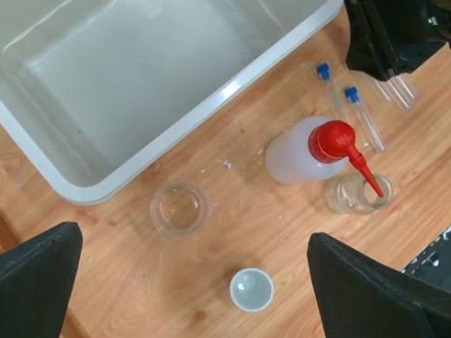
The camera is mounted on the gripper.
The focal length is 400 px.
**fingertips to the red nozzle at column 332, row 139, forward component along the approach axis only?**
14.9 cm or so.

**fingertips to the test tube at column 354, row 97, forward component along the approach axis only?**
29.3 cm or so.

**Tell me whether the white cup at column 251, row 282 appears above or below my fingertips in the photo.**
In the photo, the white cup at column 251, row 282 is below the fingertips.

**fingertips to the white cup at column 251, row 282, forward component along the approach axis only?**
11.1 cm or so.

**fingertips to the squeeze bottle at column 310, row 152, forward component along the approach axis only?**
16.2 cm or so.

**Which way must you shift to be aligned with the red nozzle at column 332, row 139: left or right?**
right

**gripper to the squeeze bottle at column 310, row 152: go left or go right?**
The squeeze bottle at column 310, row 152? right.

